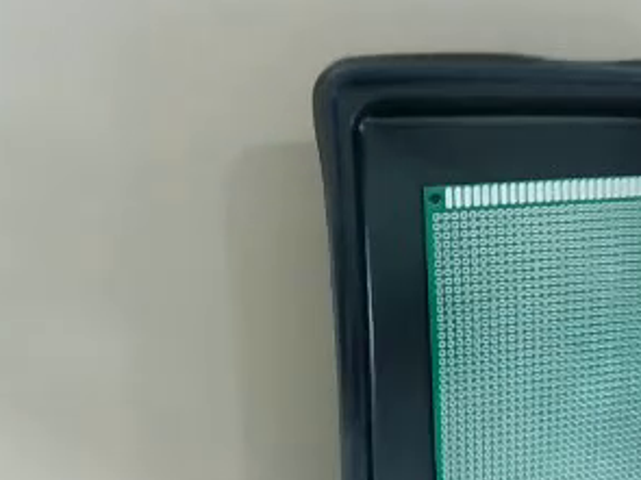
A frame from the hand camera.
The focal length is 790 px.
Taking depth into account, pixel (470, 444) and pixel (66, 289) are 121 mm apart.
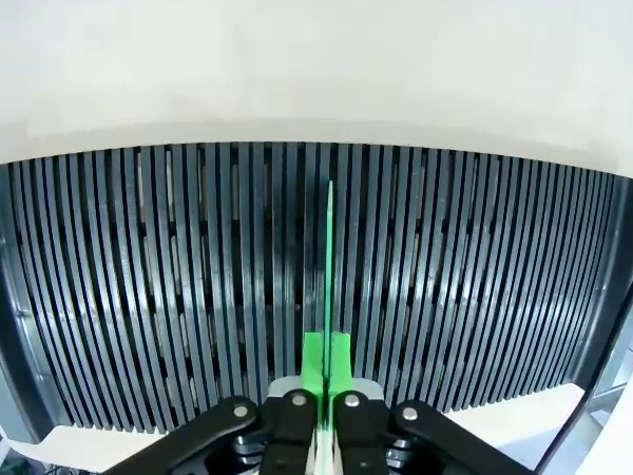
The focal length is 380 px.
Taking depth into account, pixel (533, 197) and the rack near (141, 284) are 230 mm apart.
